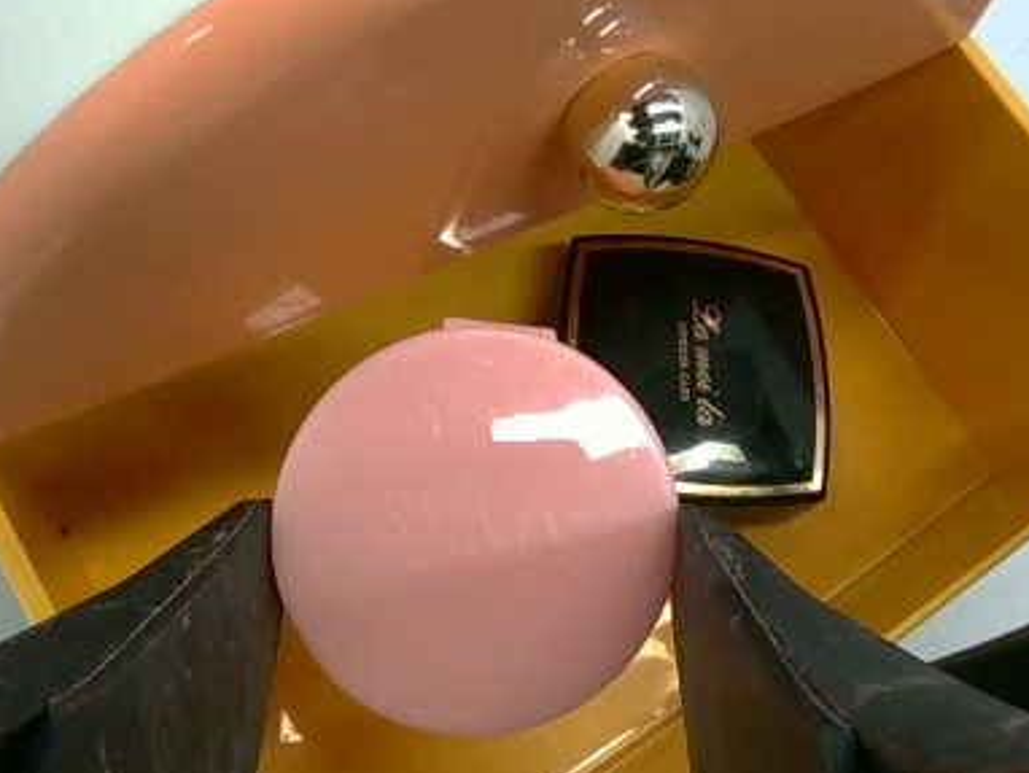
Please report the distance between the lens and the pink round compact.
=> Roughly 13.8 centimeters.
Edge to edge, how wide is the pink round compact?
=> I'd say 5.4 centimeters.
